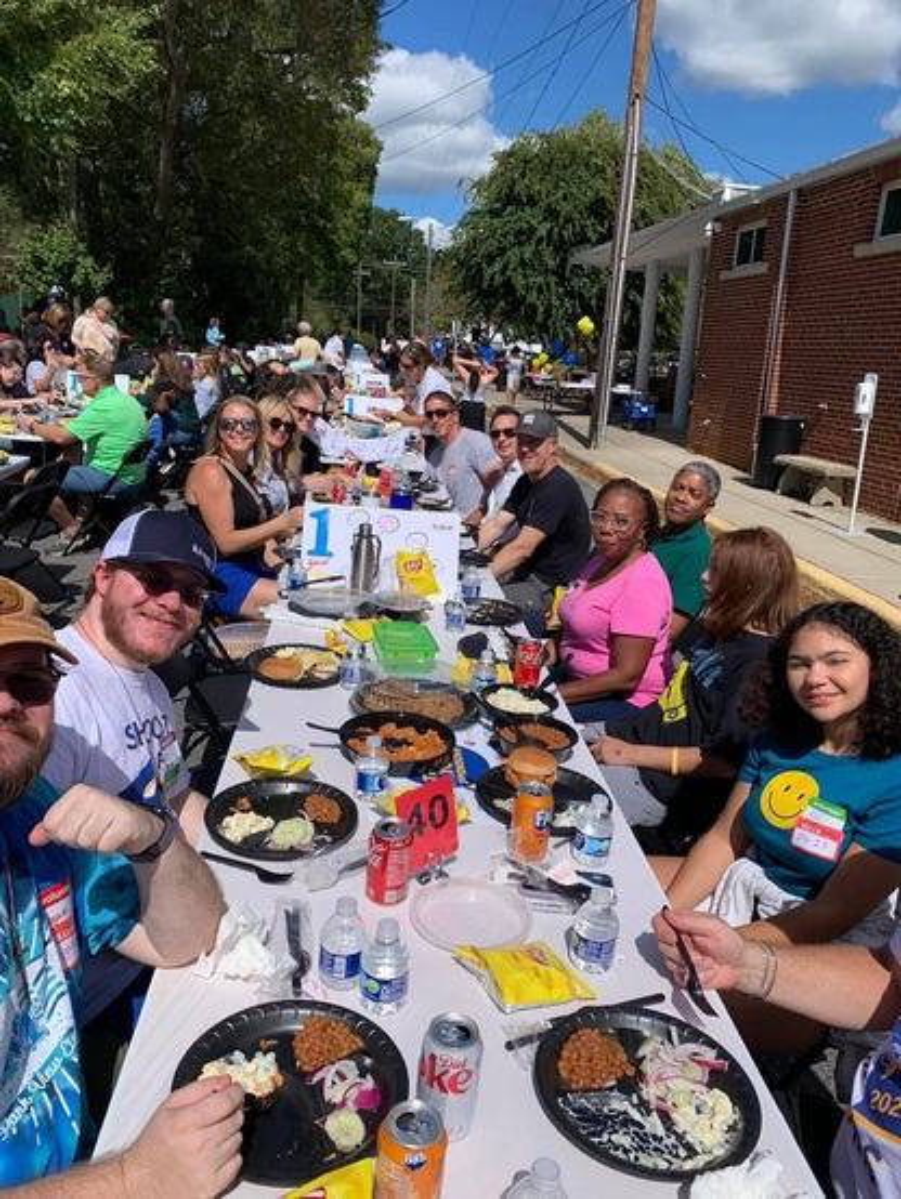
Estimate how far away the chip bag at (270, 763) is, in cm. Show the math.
Opposite edges: (236, 761), (313, 761)
True size ≈ 22.7 cm
Size in pixels = 313 − 236 = 77 px
Focal length ≈ 870 px
Depth = focal length × true size ÷ size in pixels = 870 × 22.7 ÷ 77 = 256.5 cm
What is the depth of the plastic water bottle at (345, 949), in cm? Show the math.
Opposite edges: (345, 896), (339, 991)
True size ≈ 18.8 cm
Size in pixels = √((345 − 339)² + (991 − 896)²) = 95 px
Depth = focal length × true size ÷ size in pixels = 870 × 18.8 ÷ 95 = 172.2 cm
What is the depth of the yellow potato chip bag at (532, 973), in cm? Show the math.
Opposite edges: (453, 952), (595, 995)
True size ≈ 30.0 cm
Size in pixels = √((595 − 453)² + (995 − 952)²) = 148 px
Depth = focal length × true size ÷ size in pixels = 870 × 30.0 ÷ 148 = 176.4 cm
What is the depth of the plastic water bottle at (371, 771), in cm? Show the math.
Opposite edges: (371, 734), (372, 799)
True size ≈ 18.4 cm
Size in pixels = √((372 − 371)² + (799 − 734)²) = 65 px
Depth = focal length × true size ÷ size in pixels = 870 × 18.4 ÷ 65 = 246.3 cm
